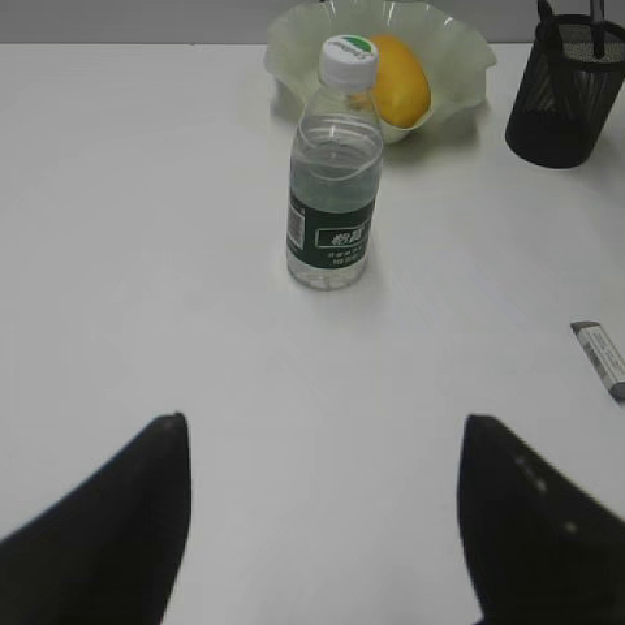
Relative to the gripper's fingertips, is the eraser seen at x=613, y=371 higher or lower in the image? The eraser seen at x=613, y=371 is higher in the image.
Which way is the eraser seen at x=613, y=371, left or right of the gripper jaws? Hmm, right.
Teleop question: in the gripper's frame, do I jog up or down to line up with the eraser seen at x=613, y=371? Go down.
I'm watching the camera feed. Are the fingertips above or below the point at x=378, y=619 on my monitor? The fingertips appear above the point at x=378, y=619 in the photo.
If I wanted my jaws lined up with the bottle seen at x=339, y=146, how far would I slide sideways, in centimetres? Just about 1.3 cm to the right.
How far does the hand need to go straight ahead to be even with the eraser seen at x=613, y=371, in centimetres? 27.2 cm or so.
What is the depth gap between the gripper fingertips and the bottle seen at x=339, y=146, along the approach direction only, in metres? It's 0.282 m.
